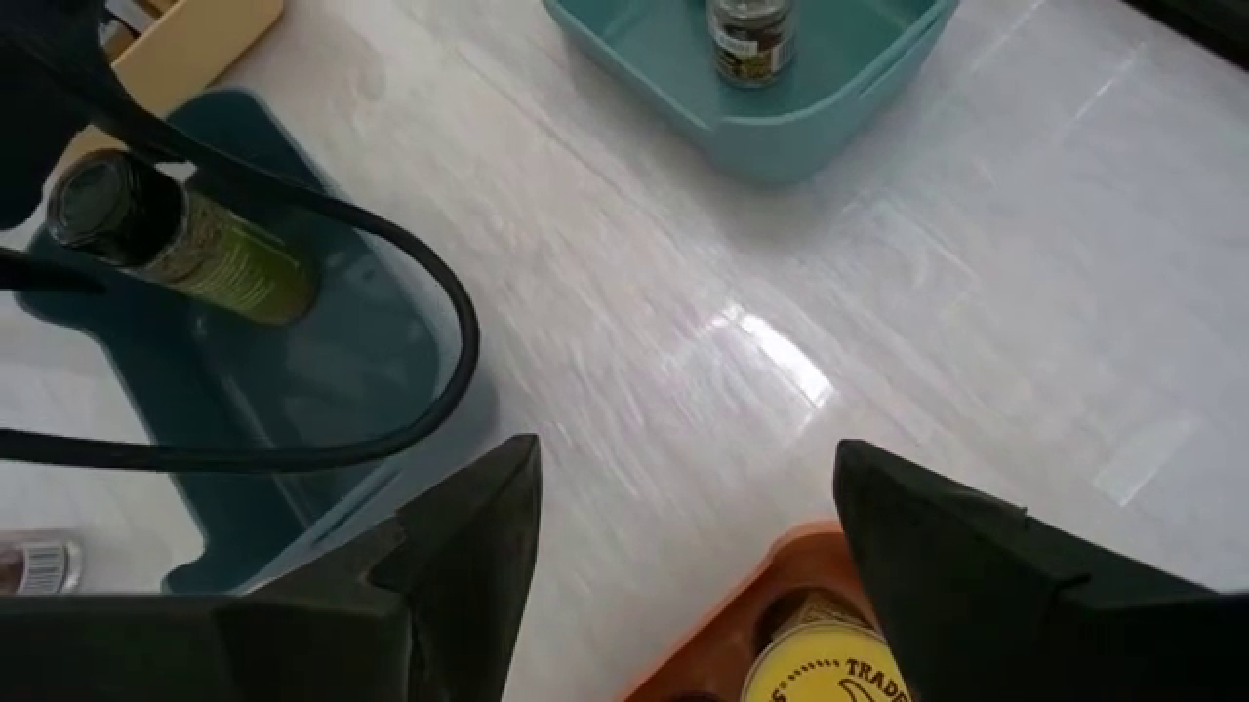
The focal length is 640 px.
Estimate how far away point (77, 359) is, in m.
0.371
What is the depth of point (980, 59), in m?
0.303
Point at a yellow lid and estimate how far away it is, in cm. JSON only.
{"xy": [826, 663], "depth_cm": 15.9}
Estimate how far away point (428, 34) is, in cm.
37.5
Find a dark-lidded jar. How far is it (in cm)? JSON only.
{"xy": [127, 217], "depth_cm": 24.5}
